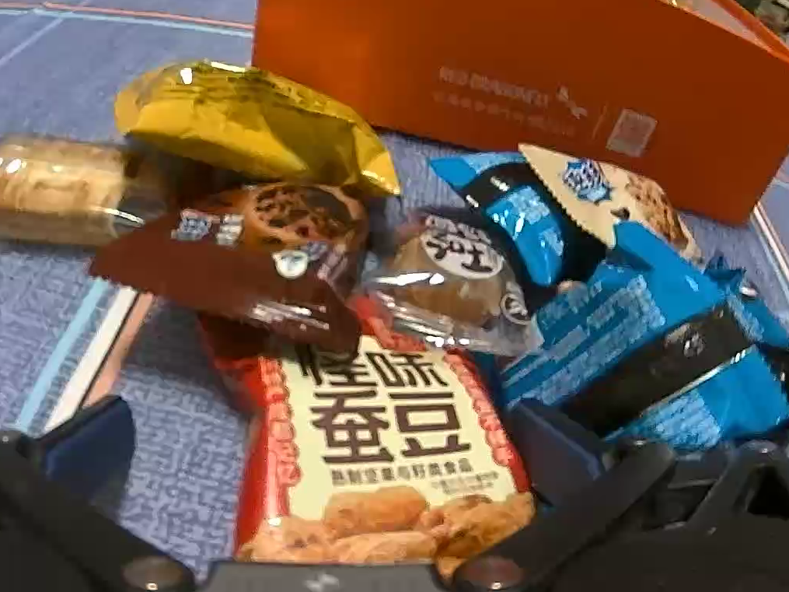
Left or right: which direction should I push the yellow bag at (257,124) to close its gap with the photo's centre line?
Right
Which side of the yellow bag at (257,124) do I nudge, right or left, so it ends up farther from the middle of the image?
Right
